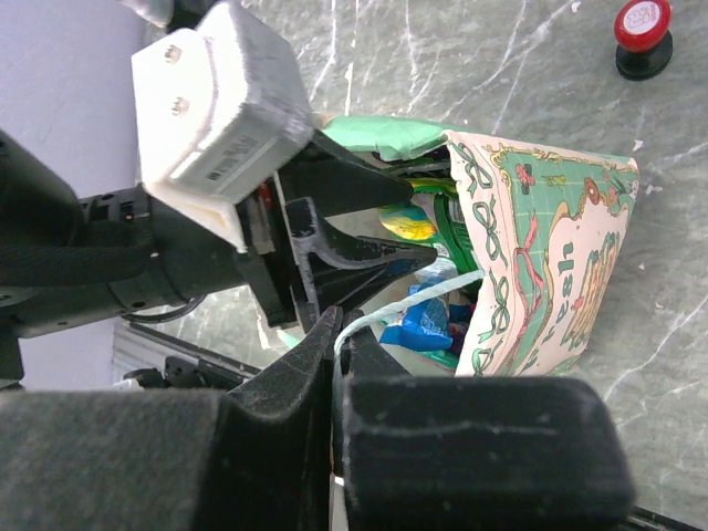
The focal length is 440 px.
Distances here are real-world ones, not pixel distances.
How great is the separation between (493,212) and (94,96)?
858mm

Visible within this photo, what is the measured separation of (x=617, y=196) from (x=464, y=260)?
12.5 centimetres

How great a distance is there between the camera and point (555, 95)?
0.417m

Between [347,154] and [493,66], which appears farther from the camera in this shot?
[493,66]

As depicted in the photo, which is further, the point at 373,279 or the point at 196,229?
the point at 373,279

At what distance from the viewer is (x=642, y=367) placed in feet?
1.241

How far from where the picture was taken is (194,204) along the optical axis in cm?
13.1

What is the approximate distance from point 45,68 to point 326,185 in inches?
30.32

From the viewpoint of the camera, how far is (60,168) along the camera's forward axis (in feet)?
2.519

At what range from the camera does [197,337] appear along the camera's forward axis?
2.404 ft

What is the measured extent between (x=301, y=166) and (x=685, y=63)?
352 millimetres

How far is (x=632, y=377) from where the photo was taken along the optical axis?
0.383 m

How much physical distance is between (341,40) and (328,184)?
40.1cm

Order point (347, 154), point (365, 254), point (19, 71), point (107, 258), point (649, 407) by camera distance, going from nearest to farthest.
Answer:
point (107, 258) < point (365, 254) < point (347, 154) < point (649, 407) < point (19, 71)

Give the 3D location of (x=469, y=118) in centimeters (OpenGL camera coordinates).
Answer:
(11.5, 15.4, -46.6)

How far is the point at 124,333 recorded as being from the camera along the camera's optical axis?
862 mm

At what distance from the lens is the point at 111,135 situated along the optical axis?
82.9 centimetres

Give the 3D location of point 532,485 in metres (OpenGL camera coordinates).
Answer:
(0.014, -0.019, -0.036)

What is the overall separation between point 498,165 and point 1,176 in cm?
20.3

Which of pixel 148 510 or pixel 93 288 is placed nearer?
pixel 148 510

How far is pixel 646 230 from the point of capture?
1.235 feet

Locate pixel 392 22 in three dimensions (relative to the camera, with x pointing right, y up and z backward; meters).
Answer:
(0.036, 0.288, -0.518)

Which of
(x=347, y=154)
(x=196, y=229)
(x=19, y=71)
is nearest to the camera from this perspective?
(x=196, y=229)
